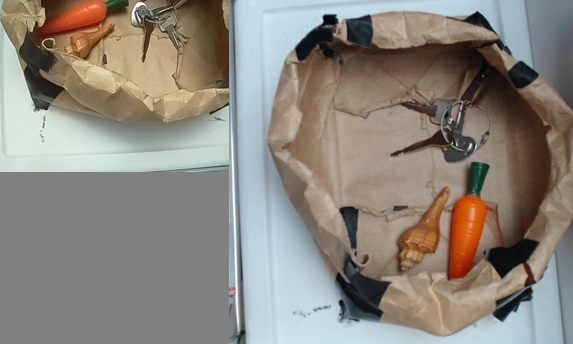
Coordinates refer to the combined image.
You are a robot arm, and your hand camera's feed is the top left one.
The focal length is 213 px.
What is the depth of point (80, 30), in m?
0.29
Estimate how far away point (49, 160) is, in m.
0.28
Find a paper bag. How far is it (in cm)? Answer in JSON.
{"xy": [125, 97], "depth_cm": 18.1}
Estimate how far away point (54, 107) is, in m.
0.28
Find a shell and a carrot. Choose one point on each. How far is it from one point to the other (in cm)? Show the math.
Shell: at (87, 41), depth ≈ 27.0 cm
Carrot: at (78, 17), depth ≈ 28.2 cm
Gap across the image ≈ 4.0 cm
Depth gap = 28.2 - 27.0 = 1.2 cm
Distance = √(gap across the image² + depth gap²) = √(4.0² + 1.2²) = 4.2 cm
